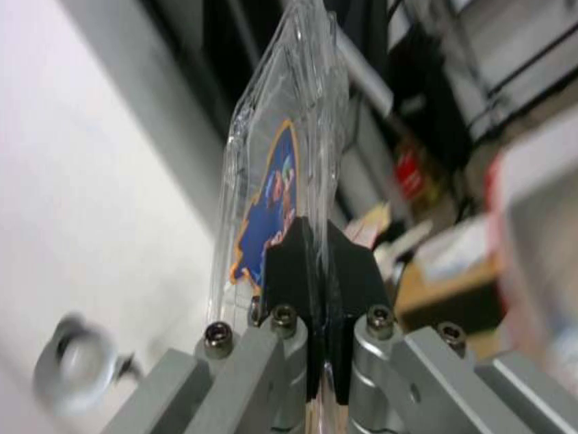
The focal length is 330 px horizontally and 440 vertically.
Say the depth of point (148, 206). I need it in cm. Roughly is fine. 74cm
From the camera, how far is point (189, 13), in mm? 798mm
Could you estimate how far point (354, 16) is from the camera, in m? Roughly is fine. 1.03m
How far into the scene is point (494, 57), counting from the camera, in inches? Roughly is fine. 86in
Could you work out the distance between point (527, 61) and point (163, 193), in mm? 2428mm
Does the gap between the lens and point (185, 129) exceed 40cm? yes
